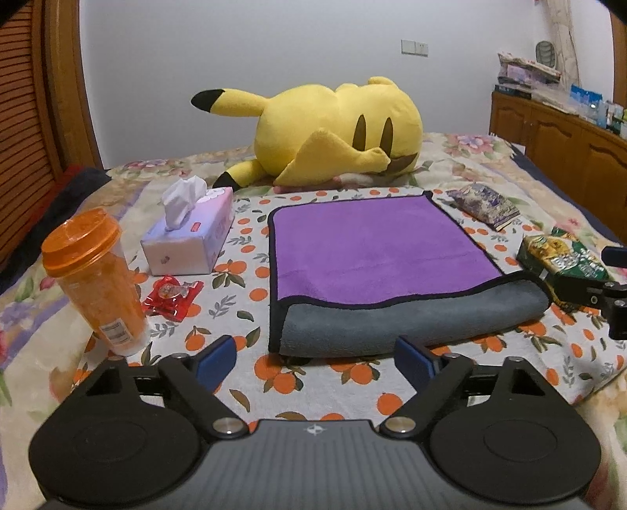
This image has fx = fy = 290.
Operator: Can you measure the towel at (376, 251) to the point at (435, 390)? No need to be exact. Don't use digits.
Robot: Twelve inches
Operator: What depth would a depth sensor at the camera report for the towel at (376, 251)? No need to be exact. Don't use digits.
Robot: Fifteen inches
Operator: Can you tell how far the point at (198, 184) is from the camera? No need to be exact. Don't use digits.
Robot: Fifteen inches
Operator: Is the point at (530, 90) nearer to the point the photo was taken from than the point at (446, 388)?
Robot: No
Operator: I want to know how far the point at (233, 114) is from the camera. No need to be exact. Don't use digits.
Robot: Twenty-one inches
